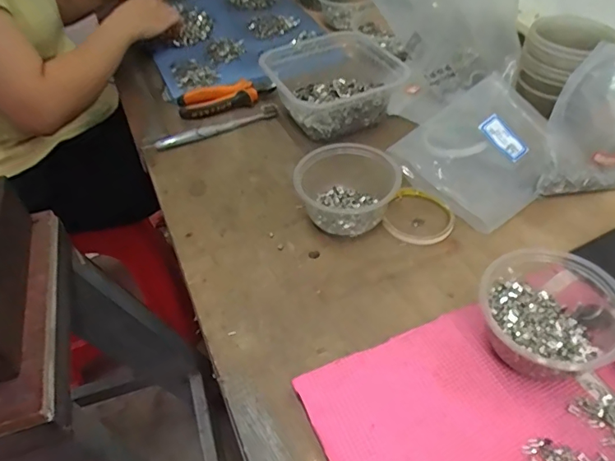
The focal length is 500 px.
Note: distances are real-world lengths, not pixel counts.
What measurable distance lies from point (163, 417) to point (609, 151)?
3.357ft

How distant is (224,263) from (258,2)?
2.140 feet

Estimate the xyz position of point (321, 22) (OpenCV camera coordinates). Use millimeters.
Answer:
(27, -384, 920)

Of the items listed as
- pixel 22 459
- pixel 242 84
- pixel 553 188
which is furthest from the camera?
pixel 242 84

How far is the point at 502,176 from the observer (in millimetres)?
611

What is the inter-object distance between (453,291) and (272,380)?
8.03 inches

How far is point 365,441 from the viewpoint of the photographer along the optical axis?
0.397 m

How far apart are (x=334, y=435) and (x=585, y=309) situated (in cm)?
25.5

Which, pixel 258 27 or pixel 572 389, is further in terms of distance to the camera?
pixel 258 27

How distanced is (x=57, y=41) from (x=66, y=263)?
0.403 metres

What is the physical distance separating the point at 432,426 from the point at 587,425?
0.121m

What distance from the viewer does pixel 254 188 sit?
2.055 feet

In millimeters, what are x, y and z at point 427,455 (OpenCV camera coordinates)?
(93, 174, 384)

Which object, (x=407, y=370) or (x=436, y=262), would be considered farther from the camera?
(x=436, y=262)

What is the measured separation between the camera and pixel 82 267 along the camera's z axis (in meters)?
0.714

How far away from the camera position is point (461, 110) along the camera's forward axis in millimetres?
664

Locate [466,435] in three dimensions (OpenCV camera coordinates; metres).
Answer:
(0.126, 0.162, 0.393)

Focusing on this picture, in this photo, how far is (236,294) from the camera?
0.509 metres

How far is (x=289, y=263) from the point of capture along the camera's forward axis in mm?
537

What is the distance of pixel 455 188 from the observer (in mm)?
607

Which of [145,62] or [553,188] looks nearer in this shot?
[553,188]

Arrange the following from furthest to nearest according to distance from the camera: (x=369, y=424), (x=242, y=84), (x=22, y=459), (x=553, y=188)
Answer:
(x=242, y=84) > (x=553, y=188) > (x=22, y=459) > (x=369, y=424)

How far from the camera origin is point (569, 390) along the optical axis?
41.3 cm
